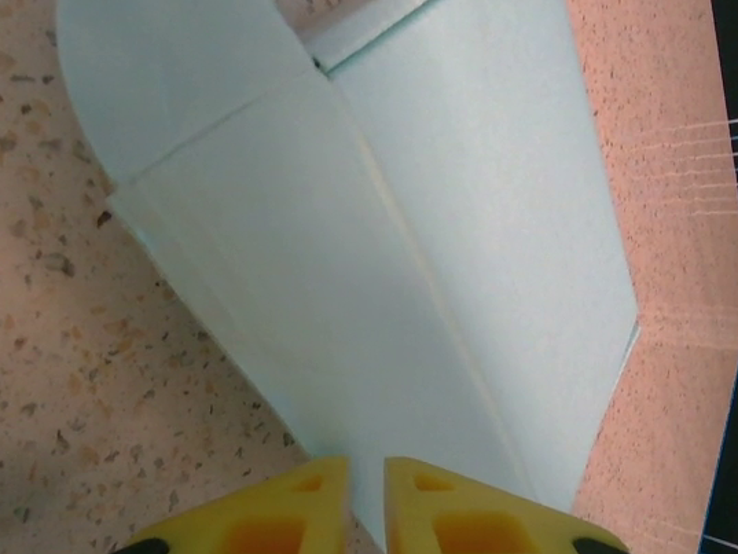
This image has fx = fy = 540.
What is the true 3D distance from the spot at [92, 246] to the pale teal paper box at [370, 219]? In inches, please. Straight line: 2 inches.
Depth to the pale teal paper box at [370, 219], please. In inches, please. The camera is 4 inches from the pale teal paper box at [370, 219].
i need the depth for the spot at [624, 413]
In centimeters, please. Estimated at 33 centimeters.
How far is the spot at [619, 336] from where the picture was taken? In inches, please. I'd say 8 inches.
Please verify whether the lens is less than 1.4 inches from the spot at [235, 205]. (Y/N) N.
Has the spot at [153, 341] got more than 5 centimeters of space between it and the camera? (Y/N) Y.
